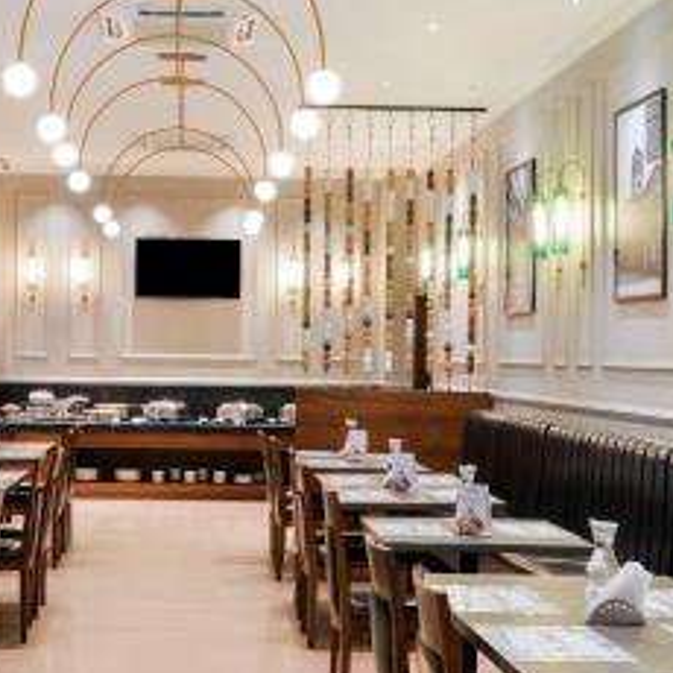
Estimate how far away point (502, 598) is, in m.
3.592
